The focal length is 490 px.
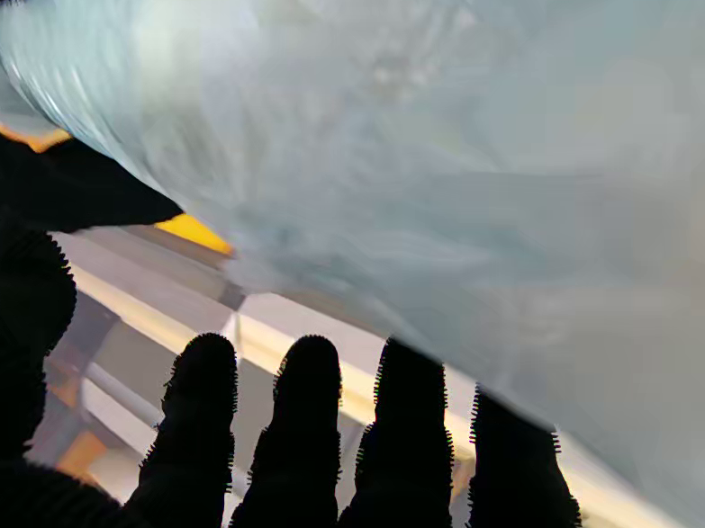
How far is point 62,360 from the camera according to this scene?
541 mm

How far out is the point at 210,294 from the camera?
19.93 inches

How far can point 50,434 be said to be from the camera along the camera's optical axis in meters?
0.498

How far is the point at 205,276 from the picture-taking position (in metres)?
0.521

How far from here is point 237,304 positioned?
1.608ft

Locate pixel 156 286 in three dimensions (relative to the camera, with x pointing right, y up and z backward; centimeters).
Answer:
(-22.6, -2.6, -53.7)

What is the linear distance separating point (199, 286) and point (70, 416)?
206 mm

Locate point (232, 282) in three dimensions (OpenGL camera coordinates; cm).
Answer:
(-12.7, -2.0, -50.4)

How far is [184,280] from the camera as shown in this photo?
1.733 feet

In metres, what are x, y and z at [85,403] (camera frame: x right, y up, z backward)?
(-0.294, -0.154, -0.499)

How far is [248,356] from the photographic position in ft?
1.506

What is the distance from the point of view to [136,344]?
1.676 feet

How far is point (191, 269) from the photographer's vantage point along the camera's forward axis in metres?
0.531
